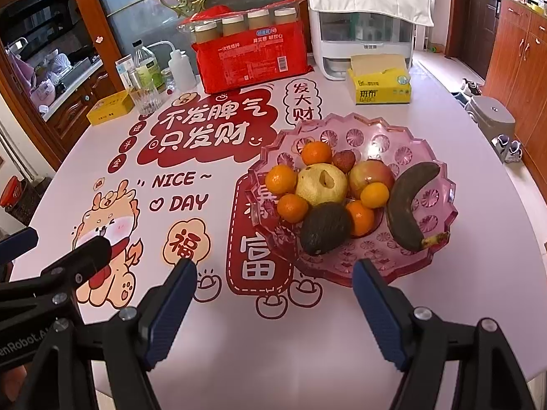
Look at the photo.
Width across the dark avocado seen at (325,228), please. Roughly is fine.
Around 6 centimetres, I'd say.
Compute the depth of the dark avocado seen at (325,228) in camera coordinates. Roughly is fine.
I'd say 27 centimetres.
Looking at this photo, is the apple seen at (371,178) or the yellow tissue box seen at (379,80) farther from where the picture was taken?
The yellow tissue box is more distant.
